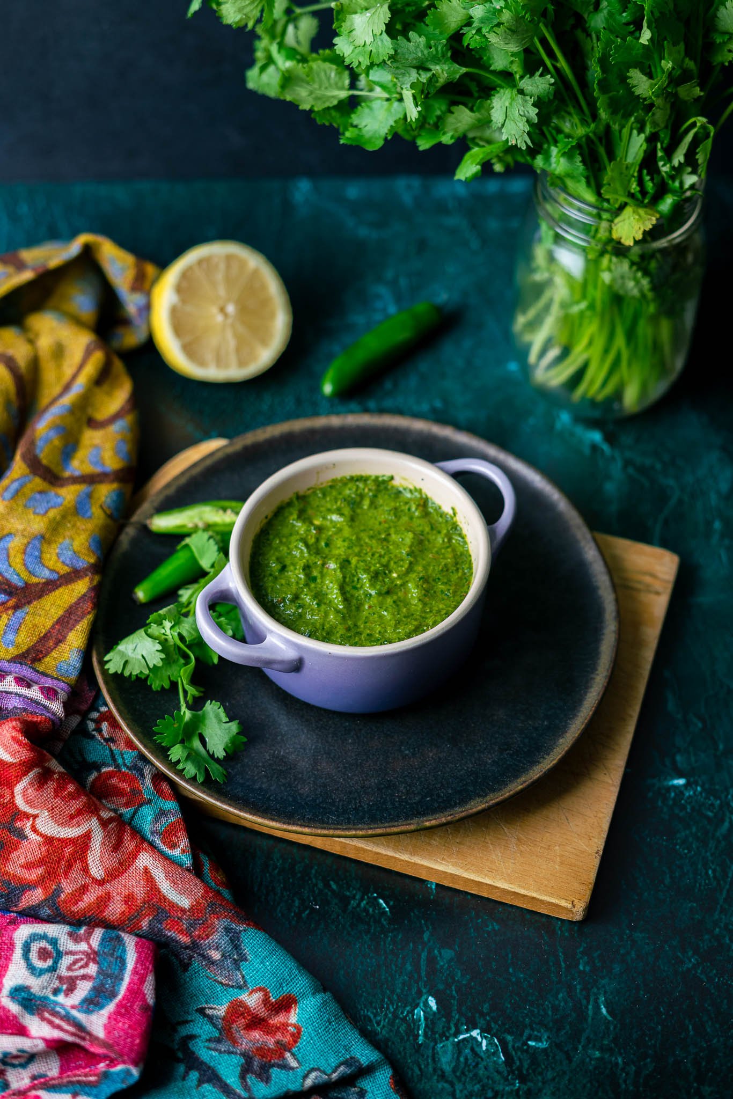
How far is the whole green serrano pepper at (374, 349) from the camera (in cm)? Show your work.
Endpoints: (320, 389), (437, 306)
Physical size ≈ 6.7 cm
Size in the image = √((437 − 320)² + (389 − 306)²) = 143 px
Focal length ≈ 2000 px
Distance = focal length × physical size / size in the image = 2000 × 6.7 / 143 = 93.7 cm
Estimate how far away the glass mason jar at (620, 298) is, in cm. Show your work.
Endpoints: (587, 204), (587, 415)
Physical size ≈ 9.1 cm
Size in the image = 415 − 204 = 211 px
Distance = focal length × physical size / size in the image = 2000 × 9.1 / 211 = 86.3 cm
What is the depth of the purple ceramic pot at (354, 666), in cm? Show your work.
Endpoints: (199, 594), (485, 592)
Physical size ≈ 11.0 cm
Size in the image = √((485 − 199)² + (594 − 592)²) = 286 px
Distance = focal length × physical size / size in the image = 2000 × 11.0 / 286 = 76.9 cm
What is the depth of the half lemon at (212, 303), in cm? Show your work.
Endpoints: (149, 312), (292, 312)
Physical size ≈ 6.5 cm
Size in the image = 292 − 149 = 143 px
Distance = focal length × physical size / size in the image = 2000 × 6.5 / 143 = 90.9 cm
